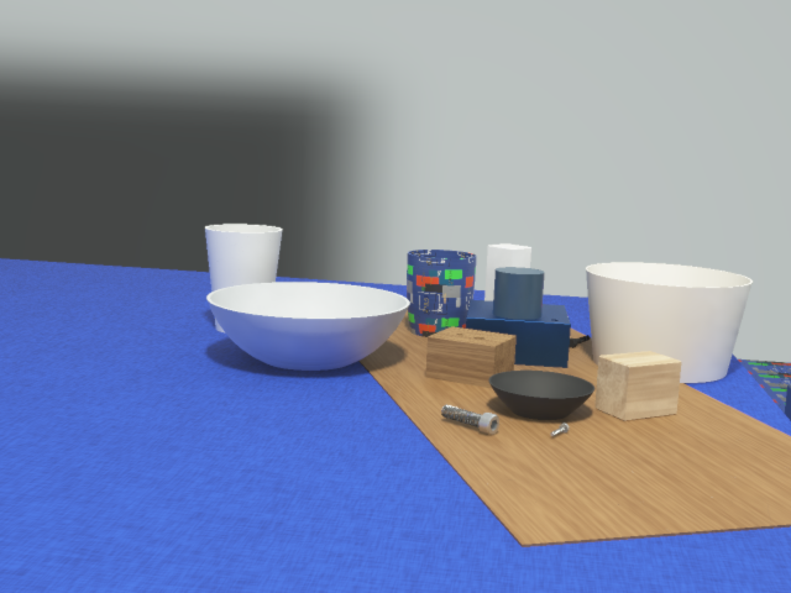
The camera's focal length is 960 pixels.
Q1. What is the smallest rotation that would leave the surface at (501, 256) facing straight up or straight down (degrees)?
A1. 90°.

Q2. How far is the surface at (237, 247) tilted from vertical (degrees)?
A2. 6°.

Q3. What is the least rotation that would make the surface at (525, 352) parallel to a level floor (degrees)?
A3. 90°.

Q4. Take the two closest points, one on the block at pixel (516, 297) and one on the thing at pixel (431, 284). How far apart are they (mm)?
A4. 7mm.

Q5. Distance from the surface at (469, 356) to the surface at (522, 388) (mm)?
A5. 63mm.

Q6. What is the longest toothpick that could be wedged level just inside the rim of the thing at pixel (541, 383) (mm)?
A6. 81mm.

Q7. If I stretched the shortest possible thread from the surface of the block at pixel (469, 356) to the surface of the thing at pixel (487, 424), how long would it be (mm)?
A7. 104mm.

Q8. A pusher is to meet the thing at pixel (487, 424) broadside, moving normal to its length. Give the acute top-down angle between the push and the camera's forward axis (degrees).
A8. 43°.

